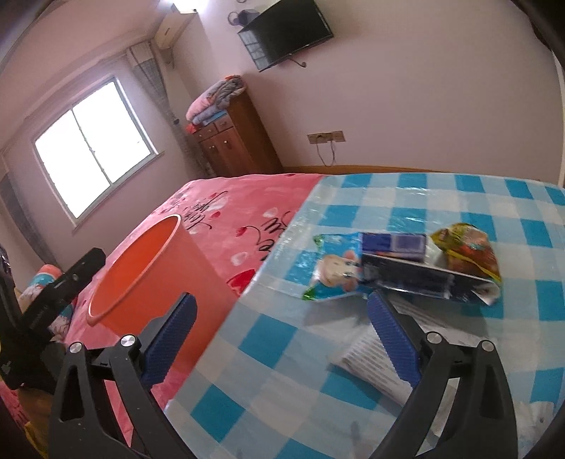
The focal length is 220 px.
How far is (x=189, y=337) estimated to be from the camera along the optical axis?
0.787 ft

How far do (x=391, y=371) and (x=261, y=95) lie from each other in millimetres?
2061

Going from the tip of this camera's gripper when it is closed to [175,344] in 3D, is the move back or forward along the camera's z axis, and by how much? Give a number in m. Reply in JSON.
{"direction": "back", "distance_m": 0.046}

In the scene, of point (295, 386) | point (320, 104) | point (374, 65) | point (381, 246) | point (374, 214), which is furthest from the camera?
point (320, 104)

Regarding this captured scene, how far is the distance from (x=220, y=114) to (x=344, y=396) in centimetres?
210.2

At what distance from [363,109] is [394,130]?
25.1 cm

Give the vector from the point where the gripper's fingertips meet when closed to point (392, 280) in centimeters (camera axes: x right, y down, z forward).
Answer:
(9.7, 0.6, 4.9)

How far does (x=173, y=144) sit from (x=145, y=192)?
71.1cm

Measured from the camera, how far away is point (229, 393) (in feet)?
0.62

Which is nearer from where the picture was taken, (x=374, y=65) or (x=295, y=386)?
(x=295, y=386)

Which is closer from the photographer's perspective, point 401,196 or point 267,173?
point 401,196

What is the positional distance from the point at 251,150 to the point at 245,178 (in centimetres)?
103.5

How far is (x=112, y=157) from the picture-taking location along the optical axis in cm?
194.3

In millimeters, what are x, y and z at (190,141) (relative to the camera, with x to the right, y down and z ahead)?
(-1195, -1168, 2400)

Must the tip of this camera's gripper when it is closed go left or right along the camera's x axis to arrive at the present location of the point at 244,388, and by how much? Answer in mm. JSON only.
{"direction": "left", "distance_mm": 44}

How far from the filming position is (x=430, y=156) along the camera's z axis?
3.675ft

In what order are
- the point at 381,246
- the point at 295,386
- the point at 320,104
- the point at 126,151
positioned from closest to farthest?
the point at 295,386 < the point at 381,246 < the point at 320,104 < the point at 126,151

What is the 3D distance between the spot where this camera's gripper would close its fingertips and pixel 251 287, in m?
0.18

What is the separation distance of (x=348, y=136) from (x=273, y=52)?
86.6 cm

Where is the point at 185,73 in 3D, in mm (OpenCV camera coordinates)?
(-1255, -2027, 1981)

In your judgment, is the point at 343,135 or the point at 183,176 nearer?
the point at 343,135

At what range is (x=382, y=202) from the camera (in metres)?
0.33

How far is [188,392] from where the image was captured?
0.651ft

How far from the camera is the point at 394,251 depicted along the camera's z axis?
20.2 centimetres

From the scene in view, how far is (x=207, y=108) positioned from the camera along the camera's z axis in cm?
162.7

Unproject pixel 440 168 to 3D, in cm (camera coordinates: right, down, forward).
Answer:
(102.9, -43.2, 112.3)

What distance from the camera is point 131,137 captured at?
6.702 ft
